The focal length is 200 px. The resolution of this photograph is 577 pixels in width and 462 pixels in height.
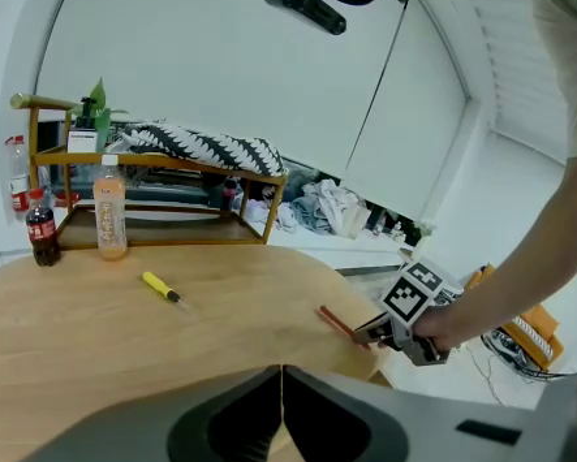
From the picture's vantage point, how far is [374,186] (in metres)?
1.67

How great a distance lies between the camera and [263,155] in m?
0.53

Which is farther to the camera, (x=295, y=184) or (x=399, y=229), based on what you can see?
(x=399, y=229)

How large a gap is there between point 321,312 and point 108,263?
1.630 feet

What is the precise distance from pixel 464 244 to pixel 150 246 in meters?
3.98

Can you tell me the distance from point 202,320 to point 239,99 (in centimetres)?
95.3

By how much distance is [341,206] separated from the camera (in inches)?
51.78

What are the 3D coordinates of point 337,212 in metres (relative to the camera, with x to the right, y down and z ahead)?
(0.320, -0.123, 1.284)

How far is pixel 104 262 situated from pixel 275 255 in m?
0.47

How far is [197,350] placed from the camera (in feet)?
0.80

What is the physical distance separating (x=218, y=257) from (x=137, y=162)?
303mm

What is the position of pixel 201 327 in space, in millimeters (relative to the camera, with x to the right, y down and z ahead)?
(-147, 157, 285)

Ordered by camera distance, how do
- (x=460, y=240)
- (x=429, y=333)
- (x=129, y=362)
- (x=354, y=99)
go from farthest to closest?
(x=460, y=240) > (x=354, y=99) > (x=429, y=333) > (x=129, y=362)

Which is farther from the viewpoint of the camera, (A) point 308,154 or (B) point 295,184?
(B) point 295,184

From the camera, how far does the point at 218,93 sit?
0.80m

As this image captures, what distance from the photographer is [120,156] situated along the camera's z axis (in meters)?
0.34

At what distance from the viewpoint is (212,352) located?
0.25 m

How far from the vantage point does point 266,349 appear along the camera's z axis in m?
0.29

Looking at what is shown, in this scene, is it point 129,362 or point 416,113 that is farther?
point 416,113

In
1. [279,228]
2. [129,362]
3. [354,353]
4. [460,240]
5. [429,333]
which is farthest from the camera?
[460,240]

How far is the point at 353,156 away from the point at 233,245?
1166 millimetres

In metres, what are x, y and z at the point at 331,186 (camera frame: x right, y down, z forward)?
(0.290, -0.305, 1.348)

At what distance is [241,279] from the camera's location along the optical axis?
0.45 m
